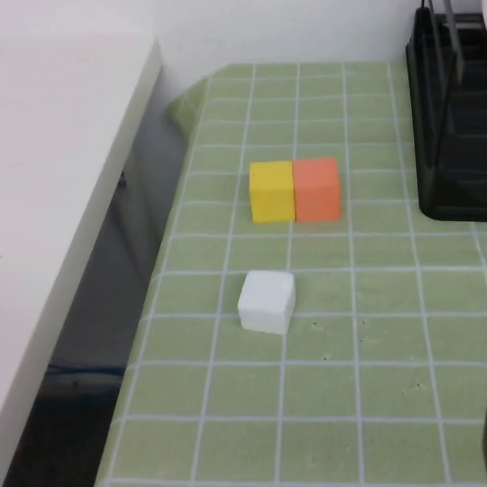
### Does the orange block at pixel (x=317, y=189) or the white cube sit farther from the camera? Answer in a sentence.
The orange block lies farther out.

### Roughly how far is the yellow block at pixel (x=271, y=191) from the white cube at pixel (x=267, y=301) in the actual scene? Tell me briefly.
11.1 centimeters or so.

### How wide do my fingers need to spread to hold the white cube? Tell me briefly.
Best guess: 4.0 centimeters.

